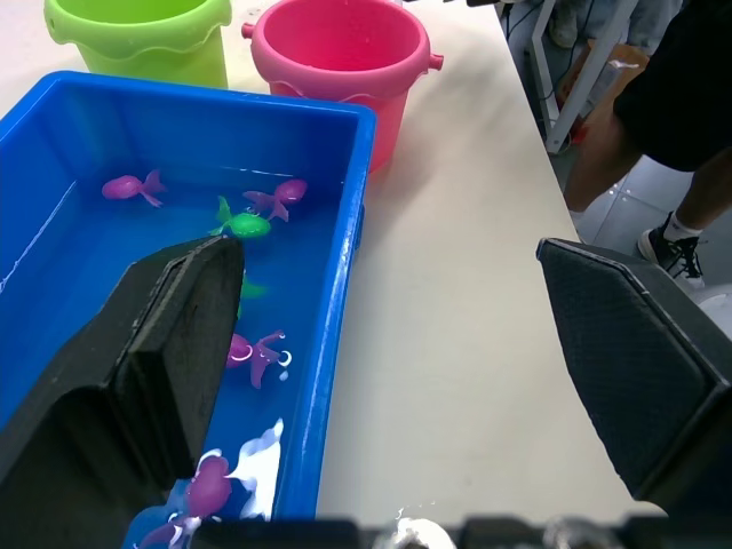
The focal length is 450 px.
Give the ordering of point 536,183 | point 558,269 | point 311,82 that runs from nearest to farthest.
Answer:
1. point 558,269
2. point 311,82
3. point 536,183

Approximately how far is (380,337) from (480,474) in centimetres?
8.5

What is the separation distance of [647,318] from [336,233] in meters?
0.151

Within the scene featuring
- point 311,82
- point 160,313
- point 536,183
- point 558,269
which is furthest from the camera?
point 536,183

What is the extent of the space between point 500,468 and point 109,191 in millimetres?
279

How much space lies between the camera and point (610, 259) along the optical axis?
3.02 inches

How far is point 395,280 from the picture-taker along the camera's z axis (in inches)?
10.85

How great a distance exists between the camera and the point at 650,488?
66 mm

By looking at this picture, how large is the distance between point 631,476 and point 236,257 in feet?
0.262

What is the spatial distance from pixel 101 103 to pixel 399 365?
230 millimetres

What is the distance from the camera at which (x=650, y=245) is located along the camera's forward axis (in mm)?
1230

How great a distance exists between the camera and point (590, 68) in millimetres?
1241

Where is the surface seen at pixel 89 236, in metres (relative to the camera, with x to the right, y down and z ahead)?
(-0.170, -0.023, 0.272)

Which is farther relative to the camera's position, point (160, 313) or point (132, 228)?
point (132, 228)

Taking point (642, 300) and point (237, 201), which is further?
point (237, 201)

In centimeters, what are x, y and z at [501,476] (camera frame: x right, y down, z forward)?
(6.6, 9.9, 21.8)

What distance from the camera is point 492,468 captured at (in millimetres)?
220

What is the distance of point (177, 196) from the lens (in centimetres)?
28.9

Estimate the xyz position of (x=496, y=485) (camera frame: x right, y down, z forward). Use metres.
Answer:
(0.063, 0.103, 0.216)

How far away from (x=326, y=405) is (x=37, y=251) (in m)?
0.197

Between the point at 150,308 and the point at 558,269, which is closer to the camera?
the point at 150,308

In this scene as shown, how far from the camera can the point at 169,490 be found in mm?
67

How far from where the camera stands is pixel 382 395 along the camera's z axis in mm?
232
